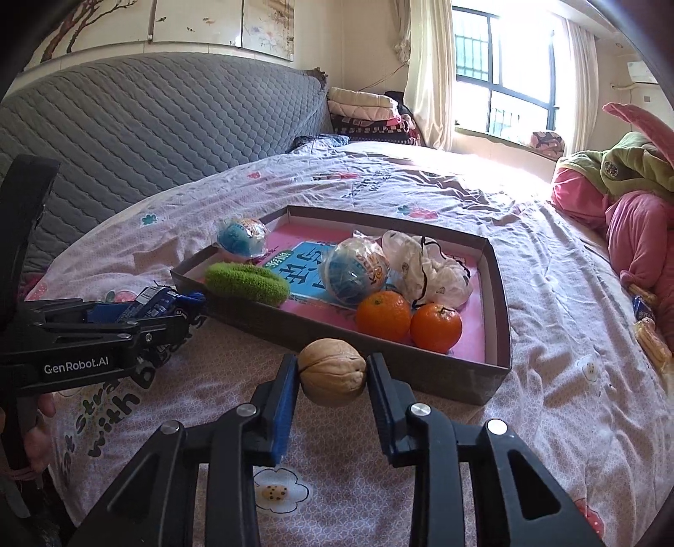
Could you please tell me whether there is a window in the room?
Yes, there is.
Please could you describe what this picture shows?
A black gripper holds a walnut above a bed with a patterned sheet, in front of an open box containing orange fruits, wrapped blue balls and a fuzzy green object, with a bright window in the background.
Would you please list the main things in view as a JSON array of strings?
["walnut", "gripper jaws", "open box", "two orange fruits", "fuzzy green object", "blue balls in clear wrapping", "crumpled white item", "patterned bed sheet", "grey quilted headboard", "window", "curtains", "folded bedding", "pink and green fabric"]
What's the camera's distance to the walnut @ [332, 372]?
Its depth is about 0.106 metres.
